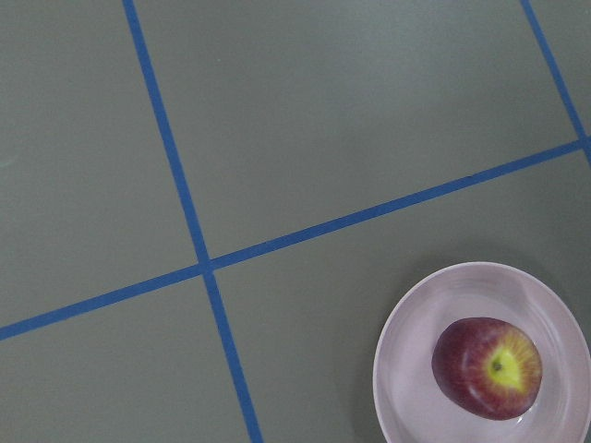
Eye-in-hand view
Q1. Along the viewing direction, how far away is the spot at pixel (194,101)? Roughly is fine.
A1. Roughly 406 millimetres.

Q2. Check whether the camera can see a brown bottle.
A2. No.

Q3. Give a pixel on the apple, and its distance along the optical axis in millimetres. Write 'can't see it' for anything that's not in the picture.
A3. (487,368), 327 millimetres

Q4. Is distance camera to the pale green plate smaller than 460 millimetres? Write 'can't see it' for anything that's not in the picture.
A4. can't see it

